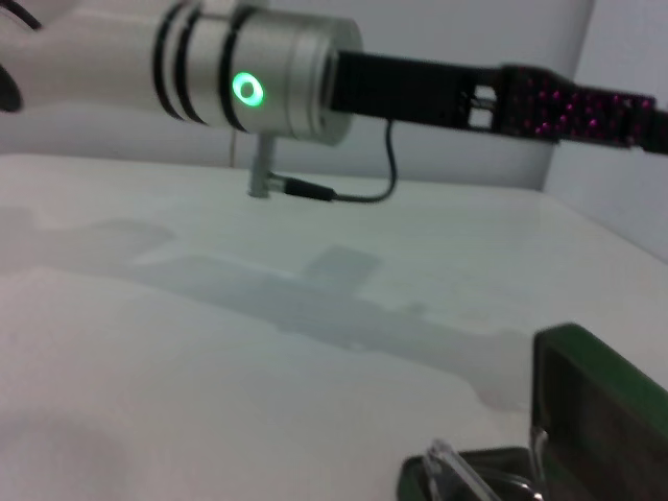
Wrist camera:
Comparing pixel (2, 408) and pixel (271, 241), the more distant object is pixel (271, 241).
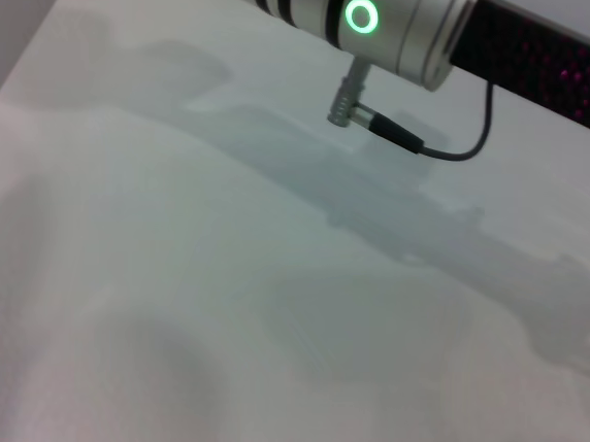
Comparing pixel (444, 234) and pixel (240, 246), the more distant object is pixel (444, 234).
